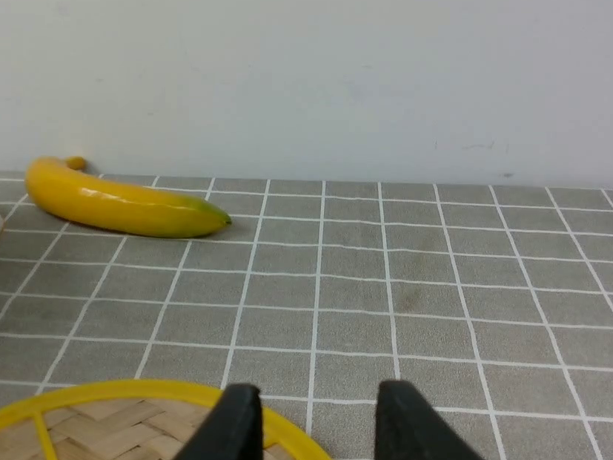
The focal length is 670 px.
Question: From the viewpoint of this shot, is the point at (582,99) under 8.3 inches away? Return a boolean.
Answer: False

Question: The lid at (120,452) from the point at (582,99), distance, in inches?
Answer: 16.7 inches.

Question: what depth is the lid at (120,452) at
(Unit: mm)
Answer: 293 millimeters.

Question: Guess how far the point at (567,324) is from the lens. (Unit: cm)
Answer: 40.6 centimeters.

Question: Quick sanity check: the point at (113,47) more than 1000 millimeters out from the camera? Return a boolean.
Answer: False

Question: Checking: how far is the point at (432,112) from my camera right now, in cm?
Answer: 53.3 centimeters.

